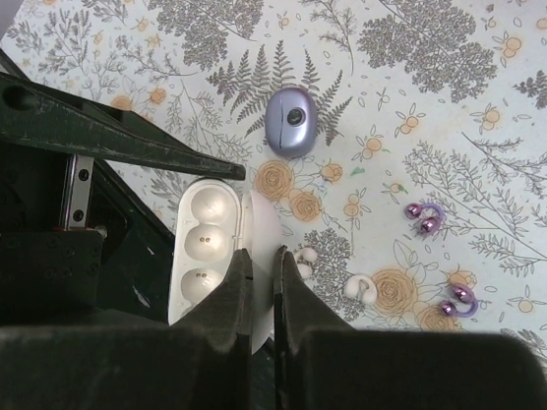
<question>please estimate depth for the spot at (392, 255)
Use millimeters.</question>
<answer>329mm.</answer>
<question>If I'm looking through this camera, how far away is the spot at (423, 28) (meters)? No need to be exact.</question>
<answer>0.34m.</answer>
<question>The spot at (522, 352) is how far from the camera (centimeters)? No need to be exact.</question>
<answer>3cm.</answer>
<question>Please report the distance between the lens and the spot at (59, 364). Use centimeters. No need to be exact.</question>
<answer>3cm.</answer>
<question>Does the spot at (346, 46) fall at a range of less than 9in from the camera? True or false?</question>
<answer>False.</answer>
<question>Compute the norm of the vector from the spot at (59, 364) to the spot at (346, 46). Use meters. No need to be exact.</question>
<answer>0.38m.</answer>
